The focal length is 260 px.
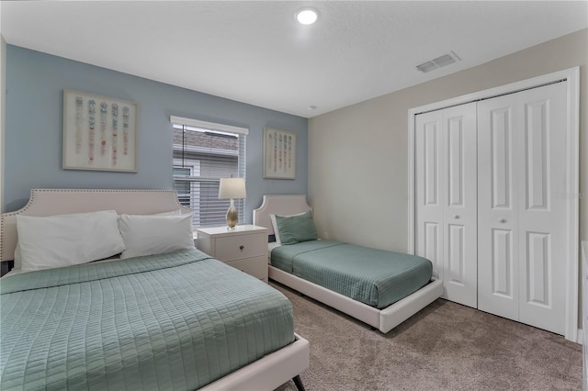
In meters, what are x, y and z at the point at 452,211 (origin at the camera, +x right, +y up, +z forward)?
(1.62, -0.16, 2.61)

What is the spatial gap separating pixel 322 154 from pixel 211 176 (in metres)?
1.70

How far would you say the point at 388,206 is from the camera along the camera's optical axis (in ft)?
10.3

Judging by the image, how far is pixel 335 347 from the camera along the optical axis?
6.09ft

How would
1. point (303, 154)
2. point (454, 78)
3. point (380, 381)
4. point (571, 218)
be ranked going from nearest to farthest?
point (380, 381) < point (571, 218) < point (454, 78) < point (303, 154)

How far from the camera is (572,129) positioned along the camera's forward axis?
6.30 ft

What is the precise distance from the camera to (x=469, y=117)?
247 cm

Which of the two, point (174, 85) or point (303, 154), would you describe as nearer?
point (174, 85)

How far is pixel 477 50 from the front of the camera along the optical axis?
2.16 m

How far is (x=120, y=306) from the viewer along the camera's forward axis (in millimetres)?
1266

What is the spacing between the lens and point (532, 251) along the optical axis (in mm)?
2129

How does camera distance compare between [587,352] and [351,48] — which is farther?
[351,48]

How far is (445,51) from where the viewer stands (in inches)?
85.8

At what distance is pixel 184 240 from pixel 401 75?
2.69 m

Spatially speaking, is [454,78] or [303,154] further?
[303,154]

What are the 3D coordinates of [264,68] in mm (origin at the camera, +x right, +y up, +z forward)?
(-289, 1231, 2475)

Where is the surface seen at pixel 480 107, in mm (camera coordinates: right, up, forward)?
(1745, 823, 2398)

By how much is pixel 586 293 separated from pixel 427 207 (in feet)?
5.22

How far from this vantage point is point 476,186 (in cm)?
244

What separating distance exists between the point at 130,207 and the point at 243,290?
68.3 inches

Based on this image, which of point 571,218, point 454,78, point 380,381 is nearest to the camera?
point 380,381

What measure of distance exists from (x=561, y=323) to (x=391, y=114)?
243 centimetres

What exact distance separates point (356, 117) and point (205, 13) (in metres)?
2.28
